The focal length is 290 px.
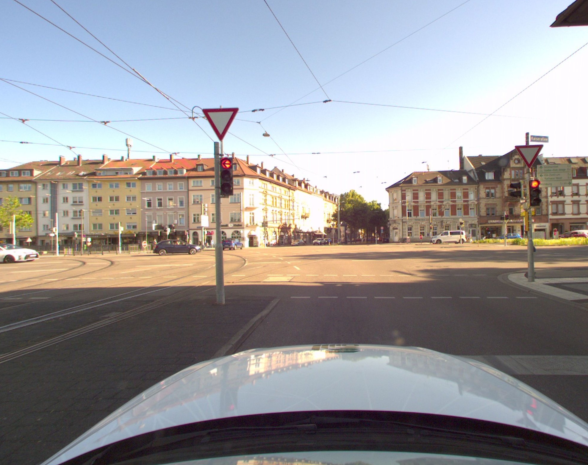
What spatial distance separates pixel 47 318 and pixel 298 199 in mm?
74032

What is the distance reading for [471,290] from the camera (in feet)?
23.5

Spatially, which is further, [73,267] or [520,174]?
[520,174]

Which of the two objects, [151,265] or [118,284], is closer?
[118,284]

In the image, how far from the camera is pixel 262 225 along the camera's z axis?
62.3 meters

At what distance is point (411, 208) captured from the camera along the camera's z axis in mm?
54954

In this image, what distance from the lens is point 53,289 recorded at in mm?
9775

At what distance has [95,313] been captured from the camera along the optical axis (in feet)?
20.3

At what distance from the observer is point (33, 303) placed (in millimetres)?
7574

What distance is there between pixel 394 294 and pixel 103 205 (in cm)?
7029

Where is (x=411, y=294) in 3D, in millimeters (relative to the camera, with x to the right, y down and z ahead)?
(2998, 1551, 6992)

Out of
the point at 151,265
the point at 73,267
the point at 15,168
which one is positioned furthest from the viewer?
the point at 15,168

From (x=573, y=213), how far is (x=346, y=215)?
45.4m

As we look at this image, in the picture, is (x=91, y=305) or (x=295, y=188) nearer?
(x=91, y=305)

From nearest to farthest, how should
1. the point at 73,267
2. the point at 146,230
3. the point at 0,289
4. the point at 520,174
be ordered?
the point at 0,289
the point at 73,267
the point at 520,174
the point at 146,230

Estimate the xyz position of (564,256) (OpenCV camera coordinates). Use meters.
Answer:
(16.36, 1.40, 15.46)

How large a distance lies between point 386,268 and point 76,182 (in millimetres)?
71886

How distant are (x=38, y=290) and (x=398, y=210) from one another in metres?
54.6

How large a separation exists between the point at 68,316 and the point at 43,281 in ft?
25.7

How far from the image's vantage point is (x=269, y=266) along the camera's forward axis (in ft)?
45.9

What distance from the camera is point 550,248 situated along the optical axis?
21390mm

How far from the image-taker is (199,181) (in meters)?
61.6

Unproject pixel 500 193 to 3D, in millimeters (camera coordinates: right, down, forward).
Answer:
(40948, -7533, 52123)
